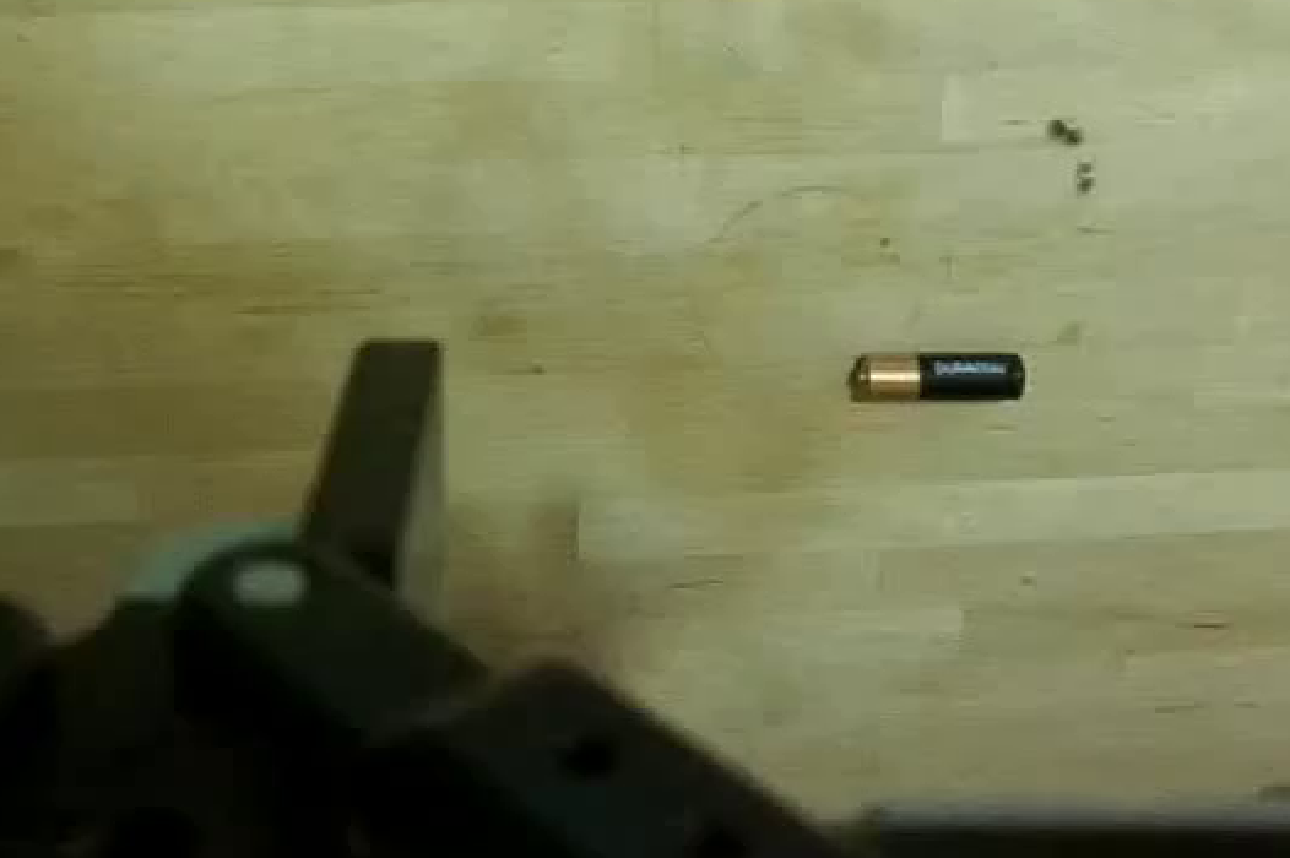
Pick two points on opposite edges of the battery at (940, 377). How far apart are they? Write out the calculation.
Physical size ≈ 5.4 cm
Opposite edges: (849, 377), (1026, 377)
Size in the image = 1026 - 849 = 177 px
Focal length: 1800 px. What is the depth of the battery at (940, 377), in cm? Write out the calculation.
Depth = focal length * physical size / size in the image = 1800 * 5.4 / 177 = 54.9 cm
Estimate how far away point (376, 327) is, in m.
0.529
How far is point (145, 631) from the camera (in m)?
0.118
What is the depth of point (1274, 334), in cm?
55.1
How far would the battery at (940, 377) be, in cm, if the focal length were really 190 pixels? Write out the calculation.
Depth = focal length * physical size / size in the image = 190 * 5.4 / 177 = 5.8 cm
